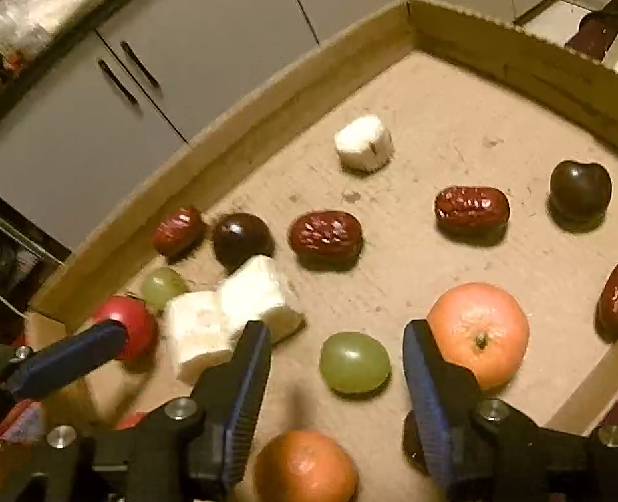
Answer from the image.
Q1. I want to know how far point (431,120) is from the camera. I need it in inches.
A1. 7.7 in

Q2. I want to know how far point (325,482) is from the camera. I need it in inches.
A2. 4.4 in

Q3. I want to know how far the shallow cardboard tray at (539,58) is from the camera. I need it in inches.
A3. 6.0 in

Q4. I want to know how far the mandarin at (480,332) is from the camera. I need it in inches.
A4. 4.6 in

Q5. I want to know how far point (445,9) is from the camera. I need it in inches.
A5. 7.3 in

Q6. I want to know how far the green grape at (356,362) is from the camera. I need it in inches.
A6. 5.3 in

